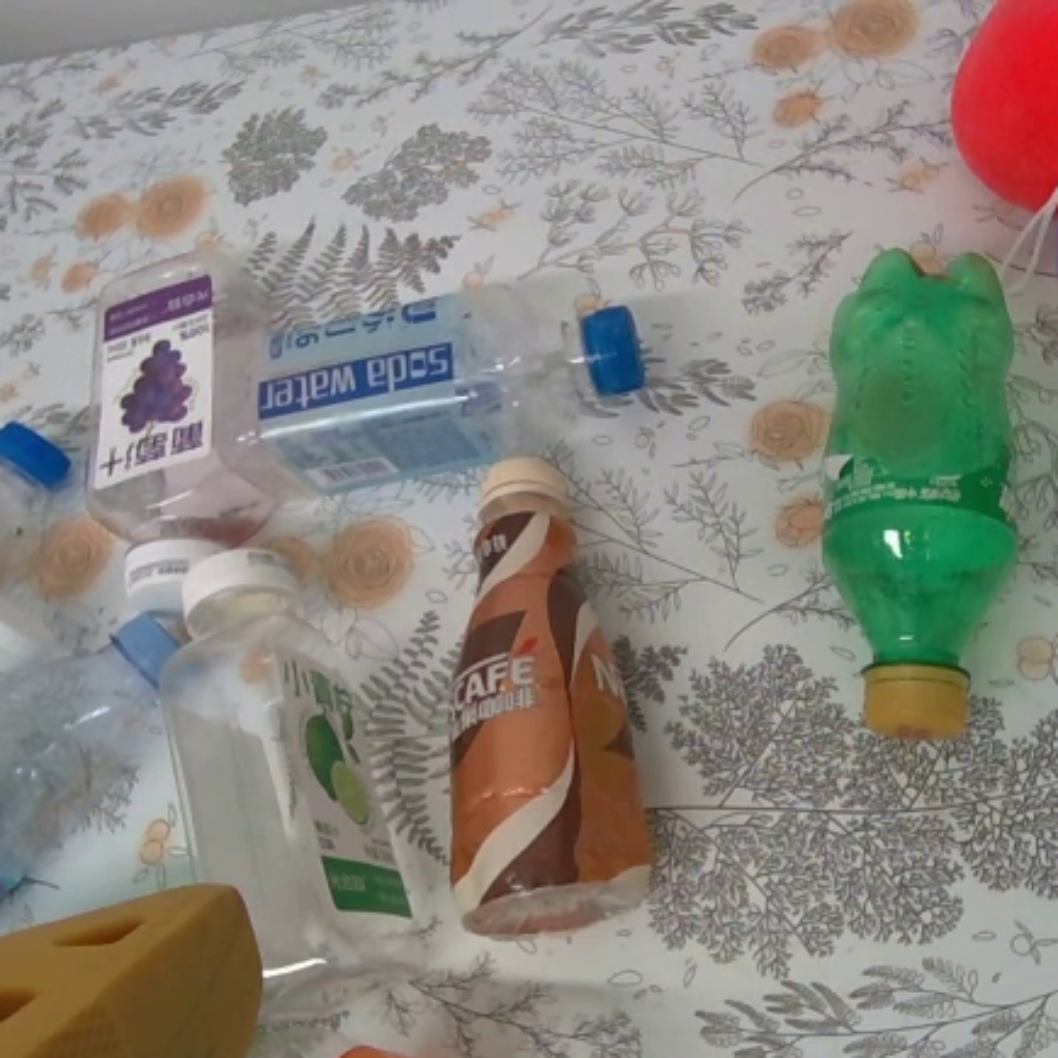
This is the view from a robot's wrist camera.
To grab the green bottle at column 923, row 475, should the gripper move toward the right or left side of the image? Right.
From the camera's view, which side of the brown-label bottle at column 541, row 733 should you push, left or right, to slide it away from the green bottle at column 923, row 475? Right.
